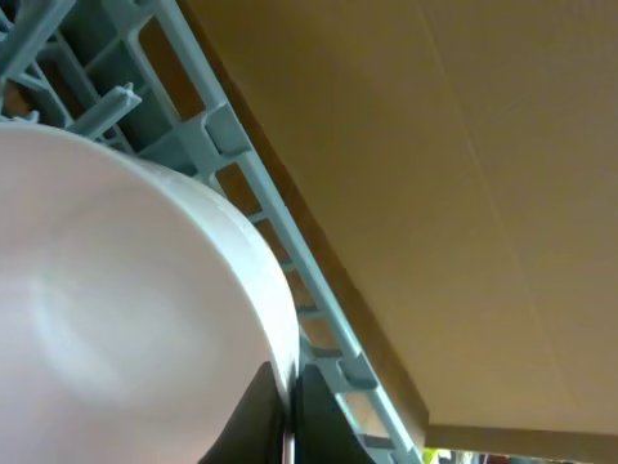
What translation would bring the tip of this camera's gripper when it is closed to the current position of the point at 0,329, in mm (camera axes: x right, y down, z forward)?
(-91, -4, 30)

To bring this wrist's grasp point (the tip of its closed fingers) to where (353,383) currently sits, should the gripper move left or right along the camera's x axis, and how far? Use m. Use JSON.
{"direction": "right", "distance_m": 0.038}

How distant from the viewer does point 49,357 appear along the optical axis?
134 millimetres

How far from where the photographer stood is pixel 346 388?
0.301 m

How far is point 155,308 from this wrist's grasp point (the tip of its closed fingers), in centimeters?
6.9

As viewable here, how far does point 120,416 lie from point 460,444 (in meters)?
0.546

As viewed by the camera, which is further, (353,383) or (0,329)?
(353,383)

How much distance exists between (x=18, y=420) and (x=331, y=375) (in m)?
0.211

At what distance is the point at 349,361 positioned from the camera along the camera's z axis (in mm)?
294

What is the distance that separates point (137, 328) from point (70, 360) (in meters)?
0.024

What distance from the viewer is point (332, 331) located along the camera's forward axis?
290 millimetres

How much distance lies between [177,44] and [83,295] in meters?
0.154

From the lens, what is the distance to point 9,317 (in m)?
0.127

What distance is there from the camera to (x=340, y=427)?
2.55 inches

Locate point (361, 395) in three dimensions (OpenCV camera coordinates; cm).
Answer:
(3.7, 11.7, 30.3)

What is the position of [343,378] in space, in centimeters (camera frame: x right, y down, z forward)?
(2.4, 10.4, 29.9)

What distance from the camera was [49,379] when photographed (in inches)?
5.19

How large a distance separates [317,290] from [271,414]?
207 millimetres

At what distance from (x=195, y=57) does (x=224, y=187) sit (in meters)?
0.080

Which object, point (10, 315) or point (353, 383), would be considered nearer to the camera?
point (10, 315)

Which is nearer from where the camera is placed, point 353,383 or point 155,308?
point 155,308

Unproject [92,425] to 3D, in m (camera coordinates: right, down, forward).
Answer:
(-0.072, 0.065, 0.134)

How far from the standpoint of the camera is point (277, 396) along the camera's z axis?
7.5 centimetres

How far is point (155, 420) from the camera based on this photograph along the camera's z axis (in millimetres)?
142
